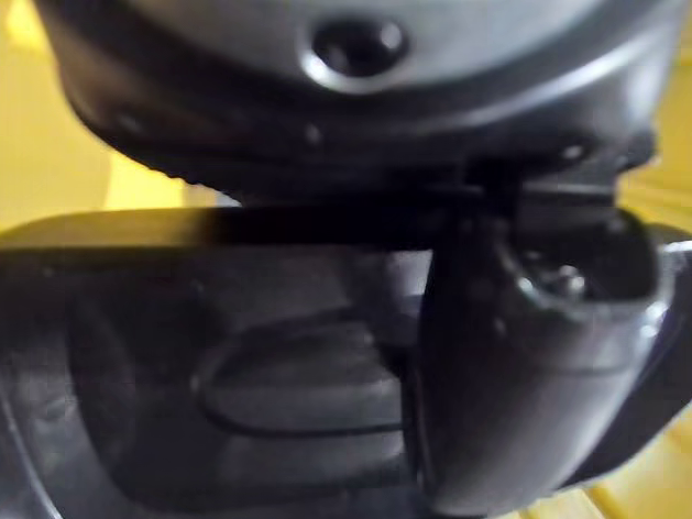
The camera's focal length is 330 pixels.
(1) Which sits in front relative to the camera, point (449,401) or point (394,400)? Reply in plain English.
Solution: Point (449,401) and point (394,400) differ in depth, and the closer of them is point (449,401).
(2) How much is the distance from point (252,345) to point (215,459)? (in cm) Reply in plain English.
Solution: The 3D distance between point (252,345) and point (215,459) comes to 4.4 cm.
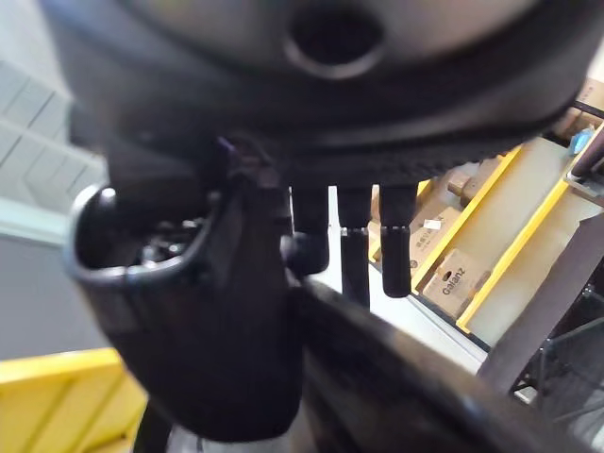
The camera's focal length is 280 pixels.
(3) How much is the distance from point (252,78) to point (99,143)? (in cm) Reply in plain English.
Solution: The 3D distance between point (252,78) and point (99,143) comes to 3.3 cm.
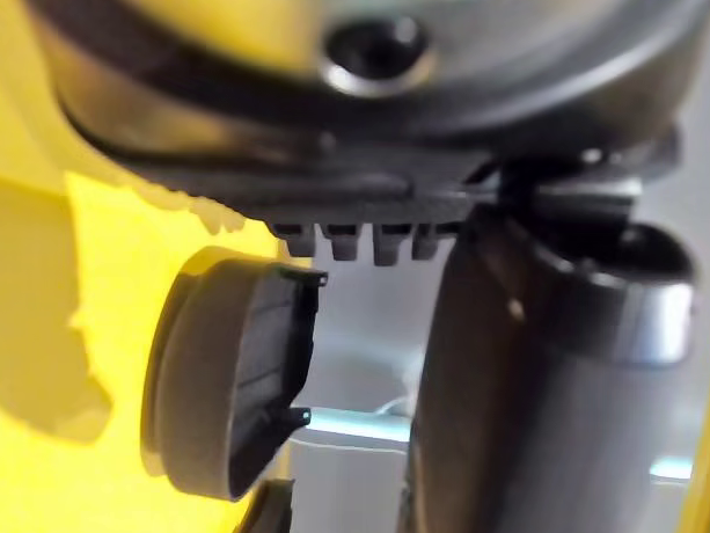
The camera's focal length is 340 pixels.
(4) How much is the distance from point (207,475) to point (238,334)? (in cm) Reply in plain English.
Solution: The 3D distance between point (207,475) and point (238,334) comes to 7.5 cm.
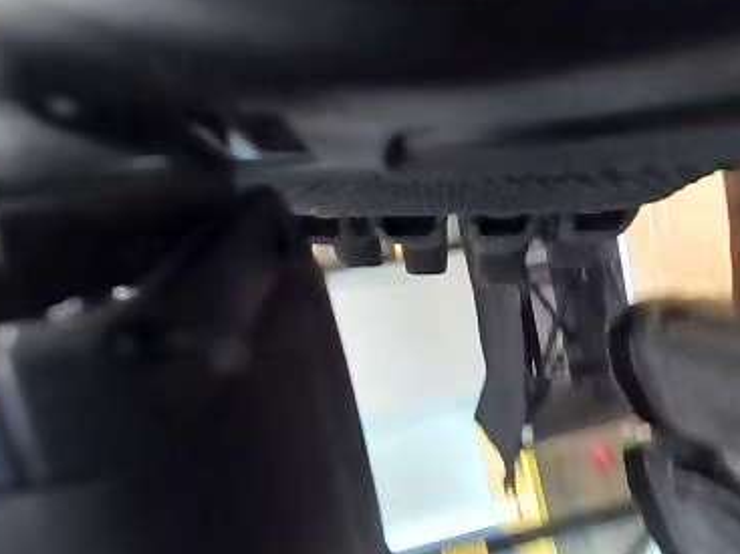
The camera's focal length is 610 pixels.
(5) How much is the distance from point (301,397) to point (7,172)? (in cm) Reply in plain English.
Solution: The 3D distance between point (301,397) and point (7,172) comes to 3.6 cm.
